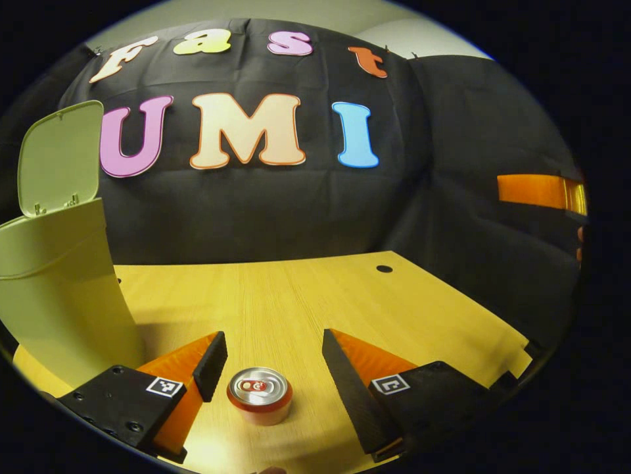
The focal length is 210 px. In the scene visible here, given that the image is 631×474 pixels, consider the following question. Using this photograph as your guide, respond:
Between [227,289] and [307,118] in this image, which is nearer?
[227,289]

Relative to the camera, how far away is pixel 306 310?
41.9 cm

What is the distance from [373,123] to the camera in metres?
0.631

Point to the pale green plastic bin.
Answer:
(52, 289)

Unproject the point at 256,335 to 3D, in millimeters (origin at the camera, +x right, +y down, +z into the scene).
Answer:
(-97, 199, 324)

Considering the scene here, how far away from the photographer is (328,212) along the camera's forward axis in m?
0.682

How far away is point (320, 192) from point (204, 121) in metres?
0.437

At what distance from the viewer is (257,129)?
529 mm

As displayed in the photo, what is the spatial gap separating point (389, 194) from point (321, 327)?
0.573 metres

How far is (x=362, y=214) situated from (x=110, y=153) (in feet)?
2.942

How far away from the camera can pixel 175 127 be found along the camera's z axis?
436 millimetres

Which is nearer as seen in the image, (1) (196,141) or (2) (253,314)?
(2) (253,314)

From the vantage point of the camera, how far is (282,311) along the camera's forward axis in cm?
40.8

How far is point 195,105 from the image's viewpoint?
0.431 meters

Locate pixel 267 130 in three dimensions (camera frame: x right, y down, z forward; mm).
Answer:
(-126, -363, 540)

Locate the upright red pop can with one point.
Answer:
(259,394)

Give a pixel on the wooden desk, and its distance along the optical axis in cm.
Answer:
[315,296], 47.5 cm

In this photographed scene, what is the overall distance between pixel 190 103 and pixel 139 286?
631 mm

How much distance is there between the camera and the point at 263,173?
575 millimetres
